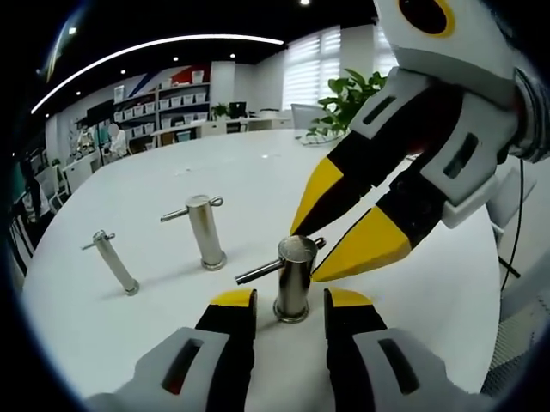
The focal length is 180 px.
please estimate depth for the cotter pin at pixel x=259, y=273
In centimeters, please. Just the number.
8.1
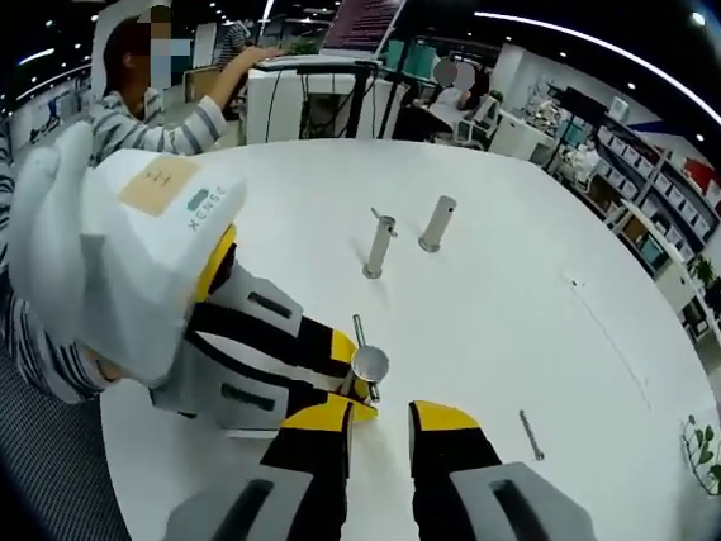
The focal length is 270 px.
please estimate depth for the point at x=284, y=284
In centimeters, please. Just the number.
23.0
